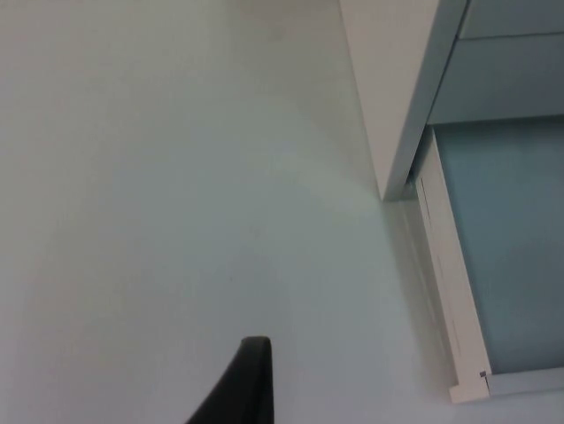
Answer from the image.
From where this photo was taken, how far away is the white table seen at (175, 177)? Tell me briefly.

47.1 cm from the camera.

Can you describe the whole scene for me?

The view looks down on a pale, smooth surface that is mostly empty. On the right there is a white upright panel next to what looks like an open drawer or shallow box with a grey-blue inside. A dark gripper tip pokes in from the bottom edge.

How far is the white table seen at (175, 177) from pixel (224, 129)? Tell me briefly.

Roughly 6.6 cm in a straight line.

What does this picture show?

A dark gripper tip reaches in over a pale, mostly bare surface, with a white drawer-like piece and an upright white panel on the right.

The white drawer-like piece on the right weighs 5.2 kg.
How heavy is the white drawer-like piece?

It weighs 5.2 kg.

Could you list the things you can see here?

Pale flat surface, white open-topped drawer or box, white upright panel, dark gripper tip

